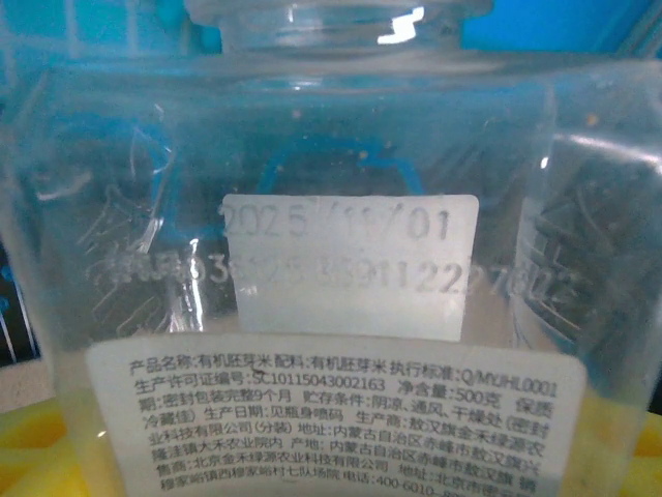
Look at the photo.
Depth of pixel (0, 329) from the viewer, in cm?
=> Roughly 40.4 centimetres.
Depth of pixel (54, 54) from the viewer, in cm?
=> Roughly 27.3 centimetres.
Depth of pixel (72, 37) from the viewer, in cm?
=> Roughly 27.3 centimetres.
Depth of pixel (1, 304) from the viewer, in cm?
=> Roughly 38.5 centimetres.
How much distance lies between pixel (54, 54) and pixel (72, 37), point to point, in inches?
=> Roughly 0.7 inches.
